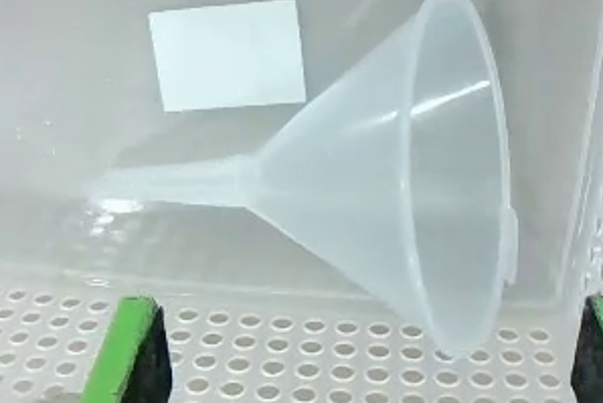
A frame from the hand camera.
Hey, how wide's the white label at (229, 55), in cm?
3.5 cm.
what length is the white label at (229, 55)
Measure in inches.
2.0 in.
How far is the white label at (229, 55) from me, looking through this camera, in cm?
24.6 cm.
